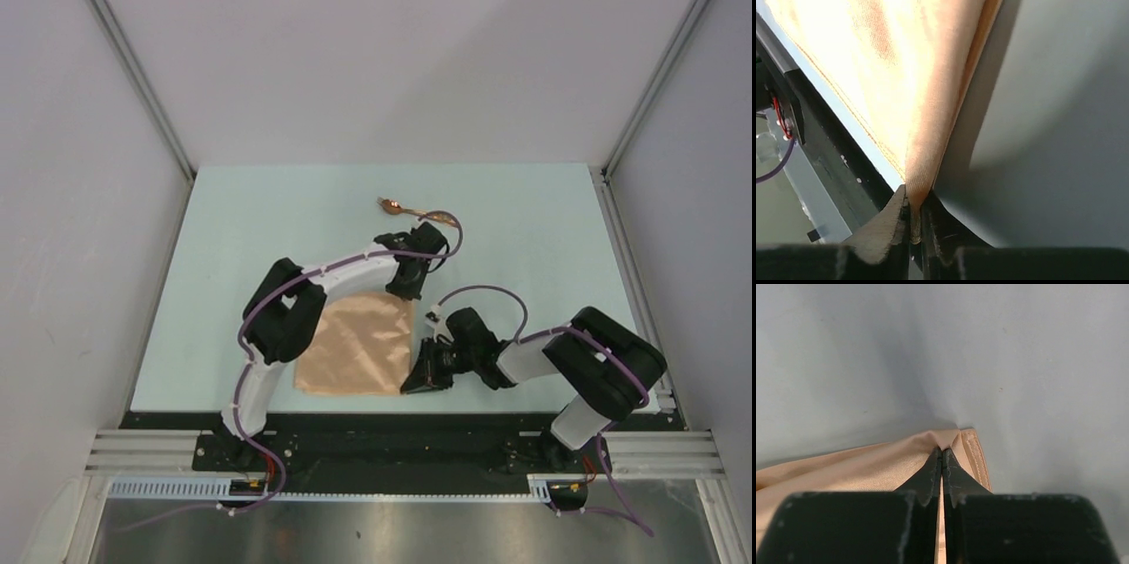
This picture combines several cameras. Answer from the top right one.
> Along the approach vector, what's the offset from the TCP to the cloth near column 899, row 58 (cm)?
Roughly 2.6cm
